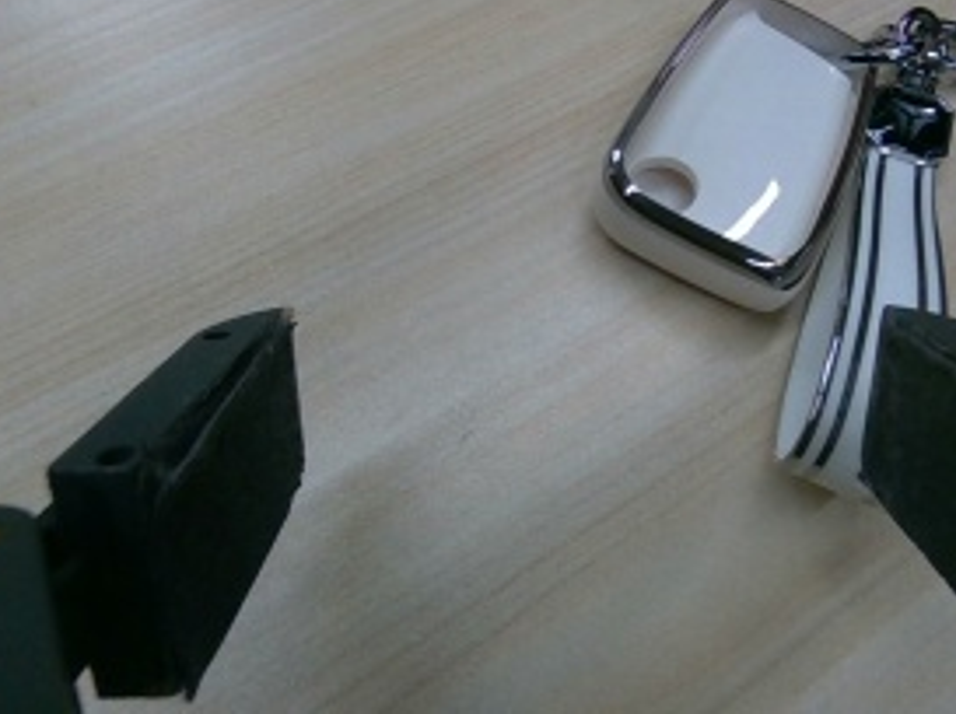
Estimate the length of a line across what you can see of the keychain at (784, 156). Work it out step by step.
Physical span ≈ 5.8 cm
Edge pixels: (656, 78), (940, 251)
Apparent span = sqrt((940 - 656)^2 + (251 - 78)^2) = 333 px
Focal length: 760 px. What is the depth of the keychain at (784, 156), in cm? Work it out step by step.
Depth = focal length * physical span / apparent span = 760 * 5.8 / 333 = 13.2 cm
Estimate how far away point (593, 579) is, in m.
0.113
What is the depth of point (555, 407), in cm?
12.5
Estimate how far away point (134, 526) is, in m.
0.061
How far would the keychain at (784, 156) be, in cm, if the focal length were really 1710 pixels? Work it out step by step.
Depth = focal length * physical span / apparent span = 1710 * 5.8 / 333 = 29.8 cm
